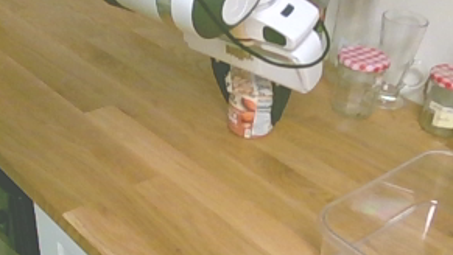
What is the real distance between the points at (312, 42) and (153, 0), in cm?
21.0
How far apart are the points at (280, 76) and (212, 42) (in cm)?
10.7
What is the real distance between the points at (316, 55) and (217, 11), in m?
0.186
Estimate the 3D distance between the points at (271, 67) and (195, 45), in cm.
12.4
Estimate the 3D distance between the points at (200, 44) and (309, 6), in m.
0.170
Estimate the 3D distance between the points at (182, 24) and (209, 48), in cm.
20.0
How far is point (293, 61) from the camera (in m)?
0.748
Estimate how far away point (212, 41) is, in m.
0.810
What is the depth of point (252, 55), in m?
0.785
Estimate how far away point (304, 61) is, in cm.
73.4
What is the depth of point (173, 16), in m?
0.625
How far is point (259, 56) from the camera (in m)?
0.780
